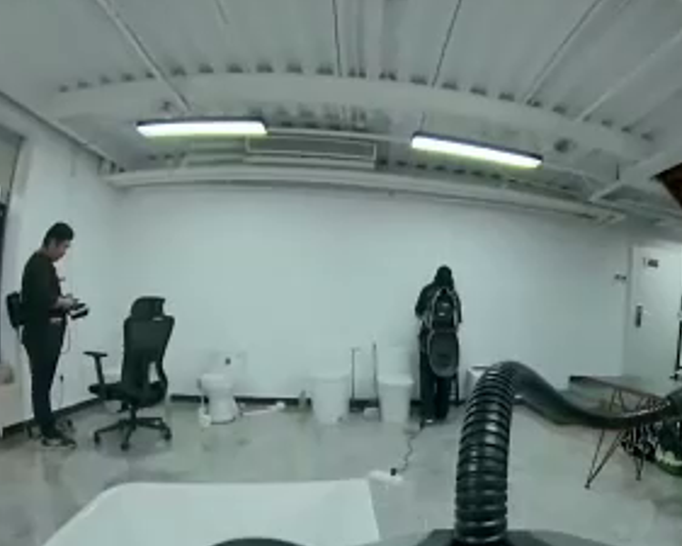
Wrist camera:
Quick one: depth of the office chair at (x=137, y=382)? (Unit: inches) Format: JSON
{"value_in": 111.1}
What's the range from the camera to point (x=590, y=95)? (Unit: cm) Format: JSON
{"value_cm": 237.3}
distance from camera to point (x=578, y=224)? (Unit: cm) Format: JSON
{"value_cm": 409.0}
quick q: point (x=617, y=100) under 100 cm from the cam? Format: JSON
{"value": false}
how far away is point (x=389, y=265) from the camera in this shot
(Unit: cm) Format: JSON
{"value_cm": 417.3}
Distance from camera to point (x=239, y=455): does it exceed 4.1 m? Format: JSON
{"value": false}
